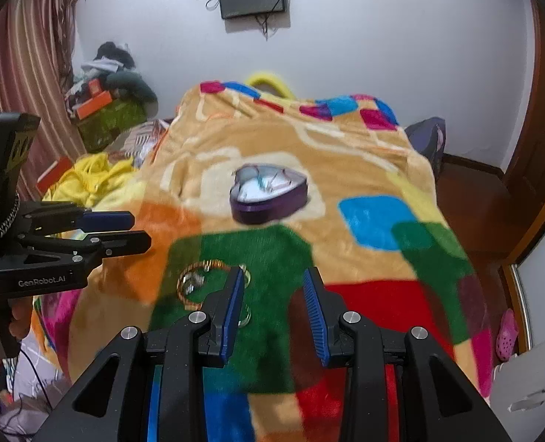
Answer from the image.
Question: Range to the spot at pixel <118, 290>?
Answer: Looks like 178 millimeters.

Question: Depth ordering question: the spot at pixel <243, 178> in front of the spot at pixel <423, 334> relative to the camera?
Answer: no

Question: I want to know how far the spot at pixel <452, 187> is from the spot at pixel <193, 73>.
Answer: Roughly 1933 millimeters.

Question: Tell me how far into the scene the spot at pixel <83, 150> sits, measured from the camera.
Answer: Approximately 1336 millimeters.

Question: Checking: how far is the spot at pixel <432, 163> from my camera right now?
Answer: Maybe 1077 millimeters.

Question: I'm wondering how far the spot at pixel <432, 163> is from the spot at pixel <423, 334>.
Answer: 1405 millimeters or so.

